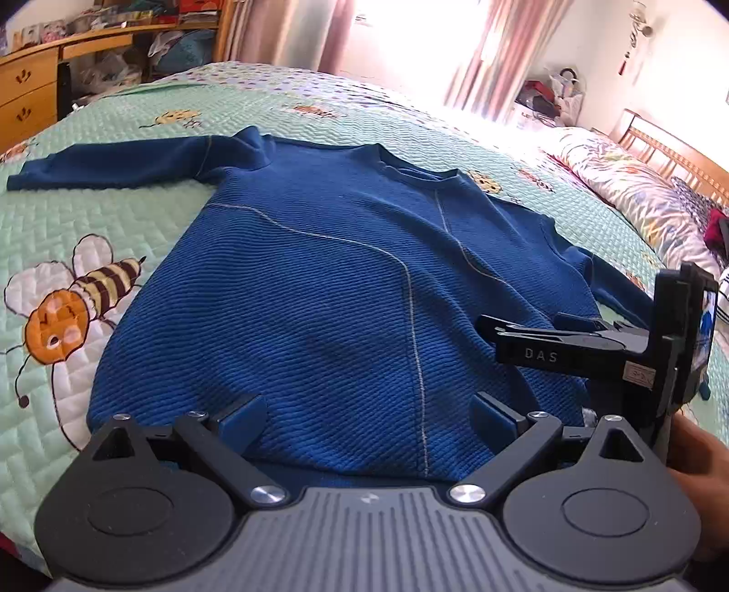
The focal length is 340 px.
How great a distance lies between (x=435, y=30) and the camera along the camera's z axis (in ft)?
5.637

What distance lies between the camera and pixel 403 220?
1.085 feet

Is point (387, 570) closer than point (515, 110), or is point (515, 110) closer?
point (387, 570)

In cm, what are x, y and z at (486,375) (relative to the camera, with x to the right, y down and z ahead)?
(8.0, 4.2, 21.8)

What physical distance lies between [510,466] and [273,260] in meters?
0.210

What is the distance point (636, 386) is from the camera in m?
0.158

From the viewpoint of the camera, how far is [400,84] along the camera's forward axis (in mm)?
2003

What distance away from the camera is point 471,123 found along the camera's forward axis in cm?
121.4

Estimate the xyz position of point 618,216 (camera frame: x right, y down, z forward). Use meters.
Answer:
(0.845, -0.329, 0.886)

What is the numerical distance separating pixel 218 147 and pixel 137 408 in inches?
11.59

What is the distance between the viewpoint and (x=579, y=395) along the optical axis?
0.716 feet

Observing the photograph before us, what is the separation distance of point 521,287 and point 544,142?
1503 mm

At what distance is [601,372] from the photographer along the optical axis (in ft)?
0.563

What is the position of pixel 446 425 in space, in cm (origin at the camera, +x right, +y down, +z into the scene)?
(4.3, 6.2, 18.0)

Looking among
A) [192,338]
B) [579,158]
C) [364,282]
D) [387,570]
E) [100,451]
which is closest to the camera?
[387,570]

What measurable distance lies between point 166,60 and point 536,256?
2.228 m

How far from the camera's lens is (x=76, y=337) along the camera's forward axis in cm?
14.7

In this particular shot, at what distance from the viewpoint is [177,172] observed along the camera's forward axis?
0.969 ft

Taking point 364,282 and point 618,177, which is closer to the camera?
point 364,282

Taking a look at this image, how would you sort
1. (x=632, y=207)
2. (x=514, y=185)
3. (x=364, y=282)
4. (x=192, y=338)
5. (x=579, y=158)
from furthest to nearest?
1. (x=579, y=158)
2. (x=632, y=207)
3. (x=514, y=185)
4. (x=364, y=282)
5. (x=192, y=338)

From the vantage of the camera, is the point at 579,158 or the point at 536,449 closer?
the point at 536,449

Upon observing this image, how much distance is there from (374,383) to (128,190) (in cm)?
31.1

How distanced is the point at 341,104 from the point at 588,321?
2.641 ft
